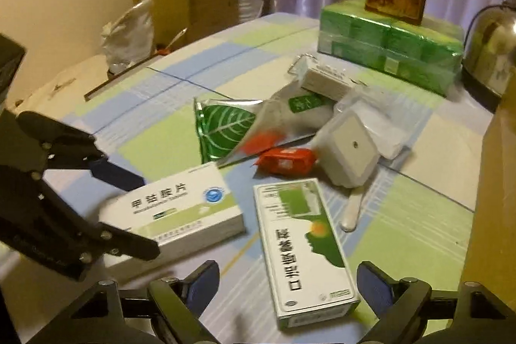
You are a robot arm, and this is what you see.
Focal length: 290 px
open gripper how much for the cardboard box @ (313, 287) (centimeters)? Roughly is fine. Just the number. 5
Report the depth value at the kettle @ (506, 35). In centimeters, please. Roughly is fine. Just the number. 33
